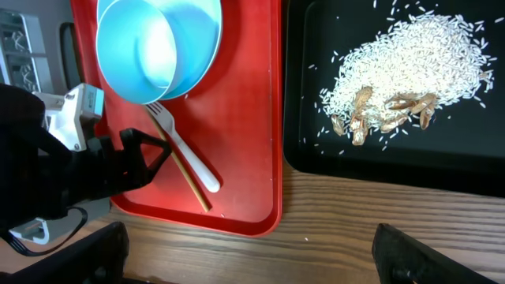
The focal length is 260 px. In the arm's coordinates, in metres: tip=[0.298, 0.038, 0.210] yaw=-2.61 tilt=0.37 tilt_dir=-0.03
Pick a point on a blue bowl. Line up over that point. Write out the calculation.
Blue bowl: pixel (136, 39)
Going straight down, the gripper lands at: (310, 130)
Gap right in the picture ≈ -0.236 m
Gap up in the picture ≈ 0.110 m
Picture right, in the arm's axes = (cos(yaw), sin(yaw)) = (cos(-2.61), sin(-2.61)) = (-0.862, -0.507)
Picture up, in the arm's axes = (-sin(yaw), cos(yaw)) = (0.507, -0.862)
Move = gap right × picture right + gap up × picture up = -0.236 × (-0.862, -0.507) + 0.110 × (0.507, -0.862) = (0.259, 0.025) m
Target = tip + move = (0.298, 0.038) + (0.259, 0.025) = (0.557, 0.063) m
Length of the move = √(0.259² + 0.025²) = 0.260 m
Already lined up (within 0.02 m)? 0.260 ≥ 0.02, so no
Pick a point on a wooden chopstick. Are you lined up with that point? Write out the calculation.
Wooden chopstick: pixel (192, 184)
Going straight down, the gripper lands at: (310, 130)
Gap right in the picture ≈ -0.164 m
Gap up in the picture ≈ -0.091 m
Picture right, in the arm's axes = (cos(yaw), sin(yaw)) = (cos(-2.61), sin(-2.61)) = (-0.862, -0.507)
Picture up, in the arm's axes = (-sin(yaw), cos(yaw)) = (0.507, -0.862)
Move = gap right × picture right + gap up × picture up = -0.164 × (-0.862, -0.507) + (-0.091) × (0.507, -0.862) = (0.095, 0.162) m
Target = tip + move = (0.298, 0.038) + (0.095, 0.162) = (0.393, 0.200) m
Length of the move = √(0.095² + 0.162²) = 0.188 m
Lined up (within 0.02 m)? 0.188 ≥ 0.02, so no
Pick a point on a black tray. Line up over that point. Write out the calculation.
Black tray: pixel (447, 157)
Going straight down, the gripper lands at: (310, 130)
Gap right in the picture ≈ 0.137 m
Gap up in the picture ≈ -0.018 m
Picture right, in the arm's axes = (cos(yaw), sin(yaw)) = (cos(-2.61), sin(-2.61)) = (-0.862, -0.507)
Picture up, in the arm's axes = (-sin(yaw), cos(yaw)) = (0.507, -0.862)
Move = gap right × picture right + gap up × picture up = 0.137 × (-0.862, -0.507) + (-0.018) × (0.507, -0.862) = (-0.127, -0.054) m
Target = tip + move = (0.298, 0.038) + (-0.127, -0.054) = (0.171, -0.016) m
Length of the move = √((-0.127)² + (-0.054)²) = 0.138 m
Already lined up (within 0.02 m)? 0.138 ≥ 0.02, so no
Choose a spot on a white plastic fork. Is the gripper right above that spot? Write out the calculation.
White plastic fork: pixel (160, 113)
Going straight down, the gripper lands at: (310, 130)
Gap right in the picture ≈ -0.206 m
Gap up in the picture ≈ 0.011 m
Picture right, in the arm's axes = (cos(yaw), sin(yaw)) = (cos(-2.61), sin(-2.61)) = (-0.862, -0.507)
Picture up, in the arm's axes = (-sin(yaw), cos(yaw)) = (0.507, -0.862)
Move = gap right × picture right + gap up × picture up = -0.206 × (-0.862, -0.507) + 0.011 × (0.507, -0.862) = (0.183, 0.095) m
Target = tip + move = (0.298, 0.038) + (0.183, 0.095) = (0.481, 0.133) m
Length of the move = √(0.183² + 0.095²) = 0.206 m
Lined up (within 0.02 m)? 0.206 ≥ 0.02, so no
